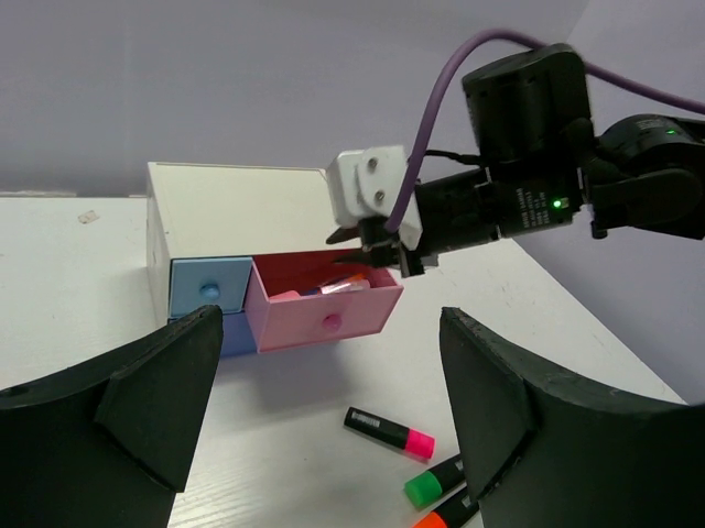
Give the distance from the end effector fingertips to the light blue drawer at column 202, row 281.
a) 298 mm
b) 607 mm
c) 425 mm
a
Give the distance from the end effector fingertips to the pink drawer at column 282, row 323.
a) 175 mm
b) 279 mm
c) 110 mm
b
